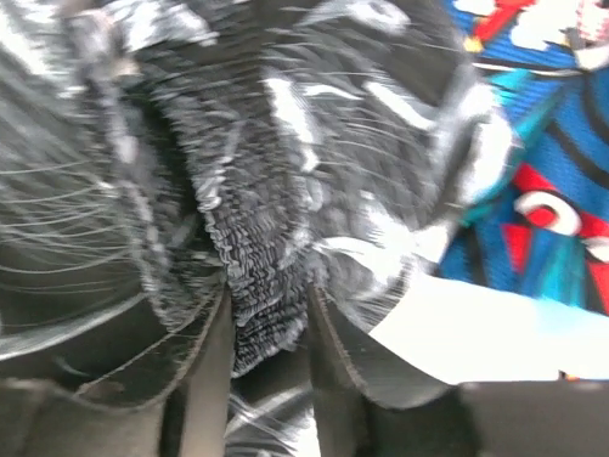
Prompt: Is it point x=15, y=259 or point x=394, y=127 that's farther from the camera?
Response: point x=394, y=127

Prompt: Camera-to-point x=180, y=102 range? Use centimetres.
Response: 13.5

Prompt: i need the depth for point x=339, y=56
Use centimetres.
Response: 15.9

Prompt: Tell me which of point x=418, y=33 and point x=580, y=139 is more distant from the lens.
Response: point x=580, y=139

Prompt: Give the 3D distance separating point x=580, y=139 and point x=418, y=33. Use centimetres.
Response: 12.2

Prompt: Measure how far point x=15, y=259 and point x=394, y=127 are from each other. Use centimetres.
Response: 13.0

